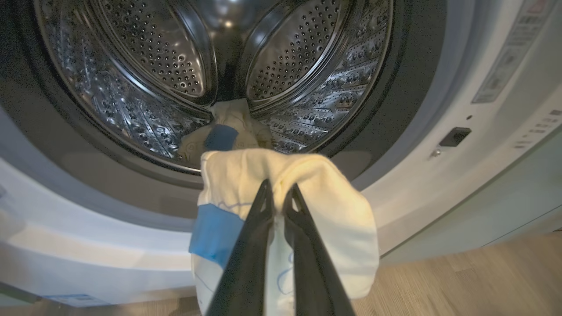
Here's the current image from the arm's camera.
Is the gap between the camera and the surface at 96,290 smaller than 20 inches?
yep
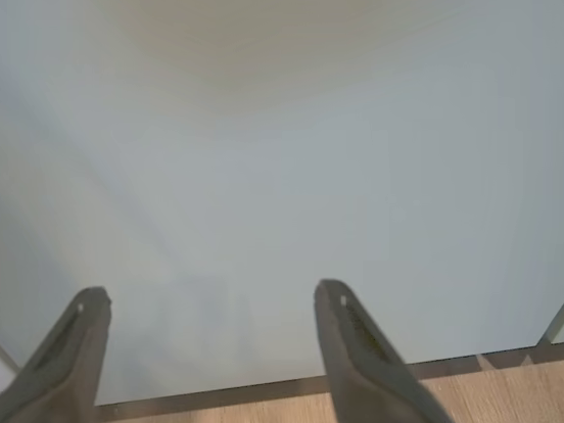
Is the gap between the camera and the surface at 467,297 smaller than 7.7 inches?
nope
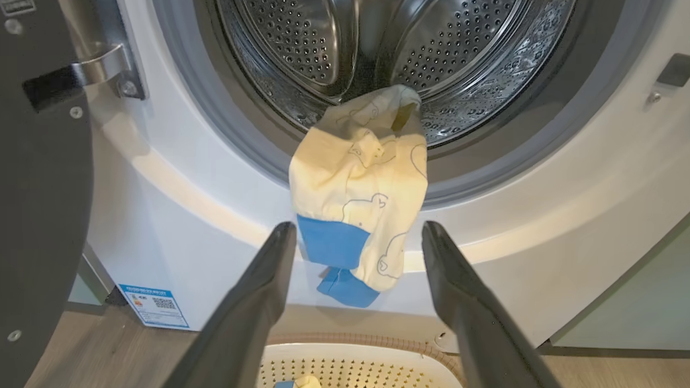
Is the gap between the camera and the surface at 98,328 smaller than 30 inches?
yep
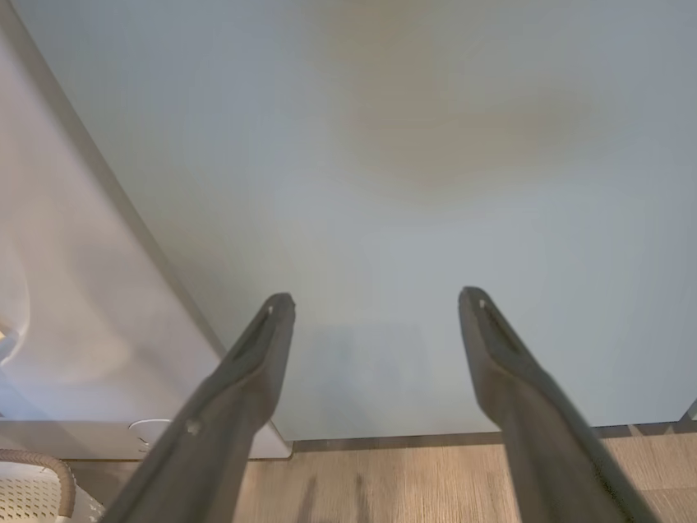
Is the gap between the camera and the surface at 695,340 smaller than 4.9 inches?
nope
